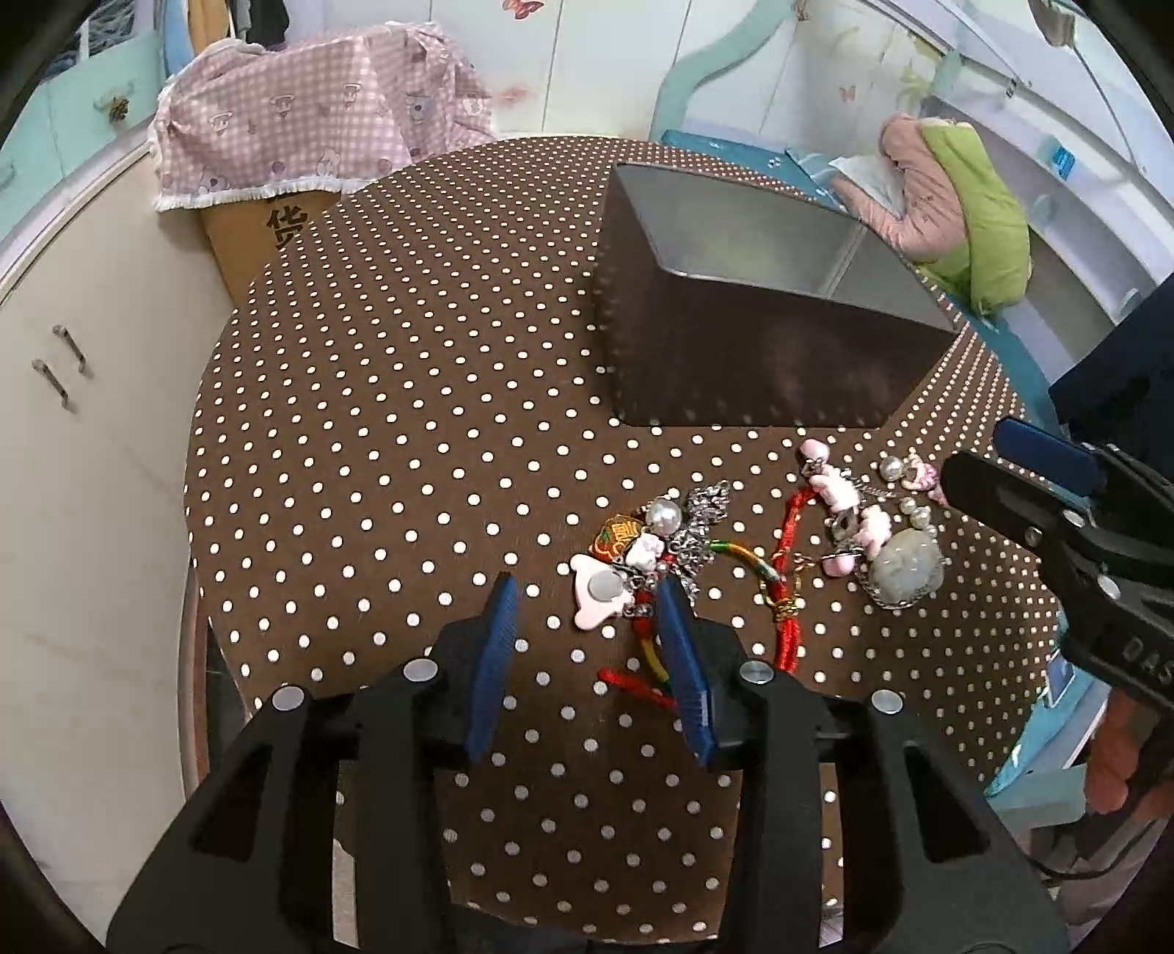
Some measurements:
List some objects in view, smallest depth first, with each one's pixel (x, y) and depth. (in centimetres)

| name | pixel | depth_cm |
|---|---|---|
| dark brown box | [720, 301] | 12.0 |
| pink charm | [600, 595] | 12.7 |
| pink charm | [643, 553] | 13.1 |
| red braided bracelet | [781, 596] | 13.7 |
| pink charm | [841, 565] | 14.0 |
| pink charm | [874, 531] | 14.9 |
| pink charm | [837, 492] | 15.6 |
| pink charm | [811, 449] | 16.5 |
| pink charm | [924, 478] | 17.1 |
| cardboard box | [243, 237] | 66.7 |

